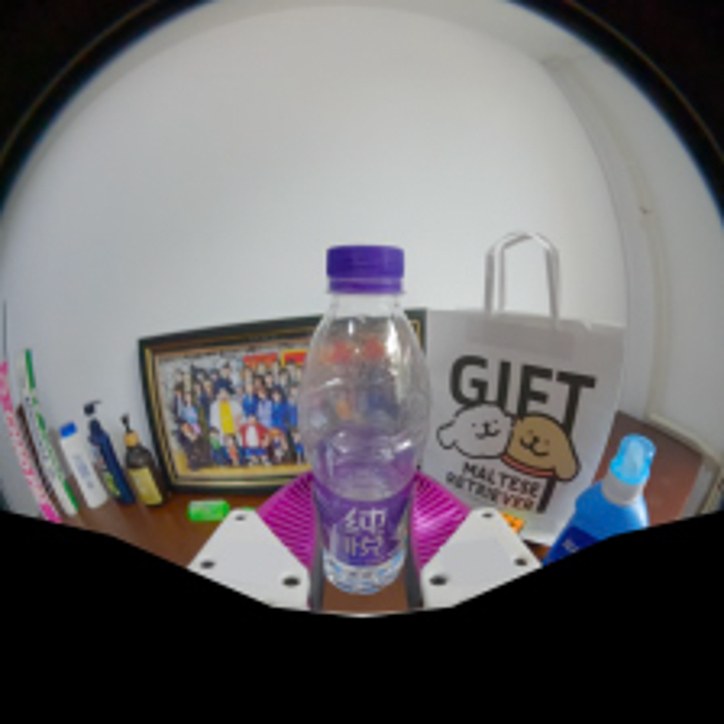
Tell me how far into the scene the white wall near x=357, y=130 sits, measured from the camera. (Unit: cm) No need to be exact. Around 49 cm.
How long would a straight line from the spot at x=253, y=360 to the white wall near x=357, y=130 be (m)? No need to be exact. Looks like 0.57 m.
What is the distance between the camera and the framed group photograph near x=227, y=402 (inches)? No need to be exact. That's 20 in.
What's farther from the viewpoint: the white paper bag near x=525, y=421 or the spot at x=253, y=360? My answer is the spot at x=253, y=360.
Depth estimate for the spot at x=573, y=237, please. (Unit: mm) The depth is 646 mm.
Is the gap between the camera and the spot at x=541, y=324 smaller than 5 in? nope
